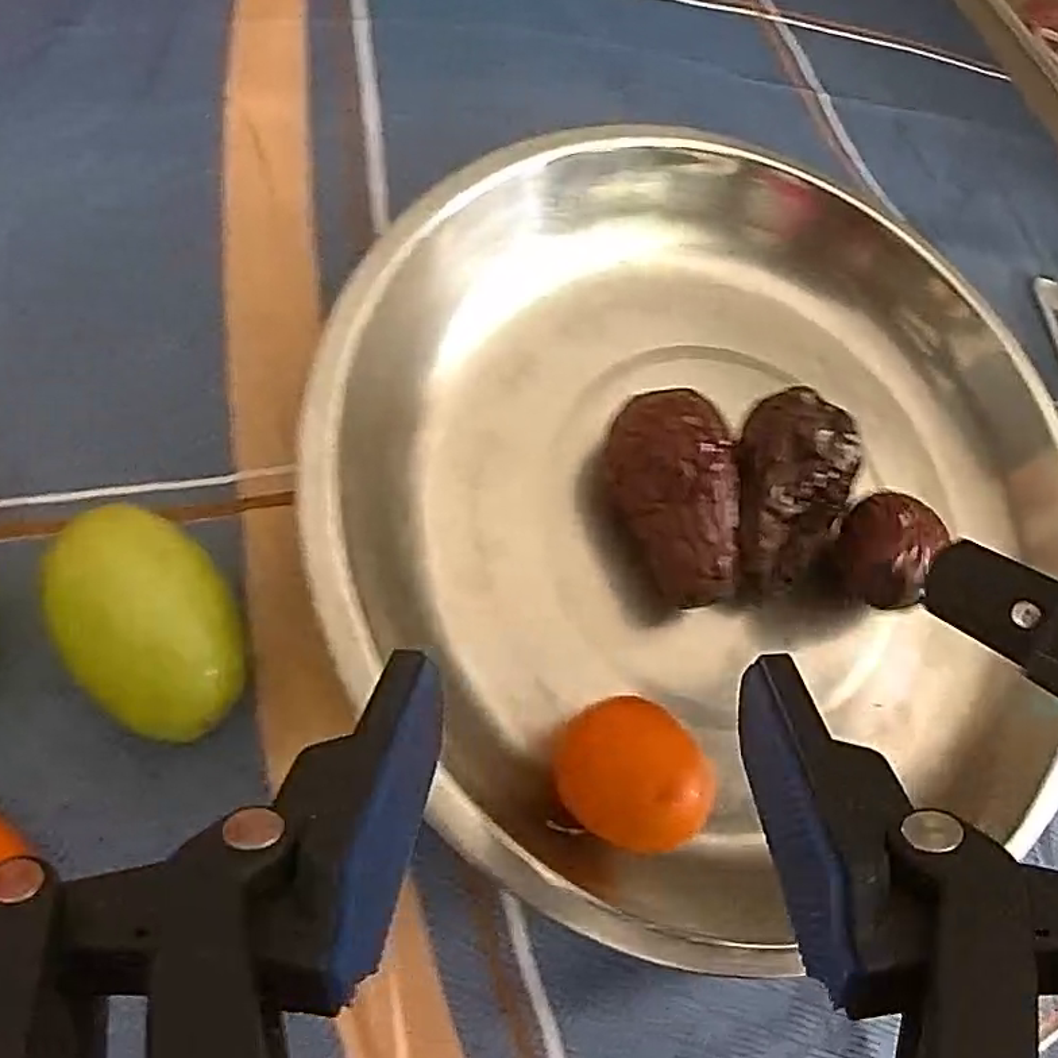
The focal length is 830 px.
**Estimate the dark wrinkled fruit seen at <670, 450>'s real width, not how big it looks in the image.**
3.0 cm

**I want the one farther from the camera, the steel bowl seen at <586, 267> or the green fruit seen at <136, 609>.**
the steel bowl

**how far away is the dark wrinkled fruit seen at <670, 450> from the camera in this shot**
19.4 cm

**How long is the dark wrinkled fruit seen at <670, 450> please?**
5.2 cm

